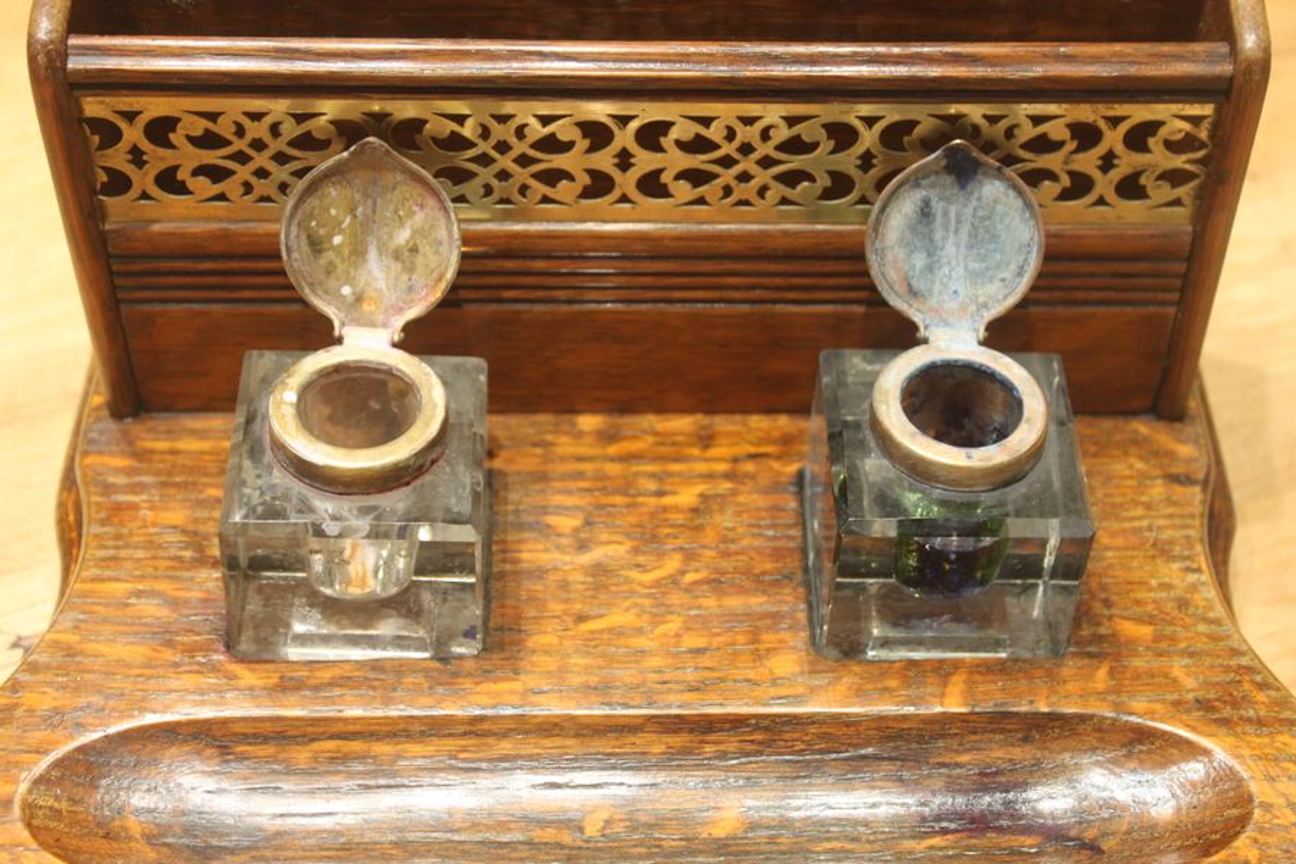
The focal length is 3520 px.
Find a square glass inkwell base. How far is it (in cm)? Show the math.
Pixel: (938, 533)
Endpoints: (805, 473), (1073, 599)
Span in the image = sqrt((1073 - 805)^2 + (599 - 473)^2) = 296 px
Real span: about 5.9 cm
Depth = focal length * real span / span in the image = 3520 * 5.9 / 296 = 70.2 cm
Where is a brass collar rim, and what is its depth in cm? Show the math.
Pixel: (949, 455)
Endpoints: (871, 403), (1043, 442)
Span in the image = sqrt((1043 - 871)^2 + (442 - 403)^2) = 176 px
Real span: about 3.5 cm
Depth = focal length * real span / span in the image = 3520 * 3.5 / 176 = 70.0 cm
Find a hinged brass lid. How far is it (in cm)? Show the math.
Pixel: (955, 244)
Endpoints: (939, 343), (969, 146)
Span in the image = sqrt((969 - 939)^2 + (343 - 146)^2) = 199 px
Real span: about 4.1 cm
Depth = focal length * real span / span in the image = 3520 * 4.1 / 199 = 72.5 cm
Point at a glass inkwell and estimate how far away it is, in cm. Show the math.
Pixel: (359, 441)
Endpoints: (350, 657), (372, 138)
Span in the image = sqrt((372 - 350)^2 + (657 - 138)^2) = 519 px
Real span: about 10.4 cm
Depth = focal length * real span / span in the image = 3520 * 10.4 / 519 = 70.5 cm
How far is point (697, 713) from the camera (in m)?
0.704
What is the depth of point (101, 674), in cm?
70.4
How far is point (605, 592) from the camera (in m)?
0.724
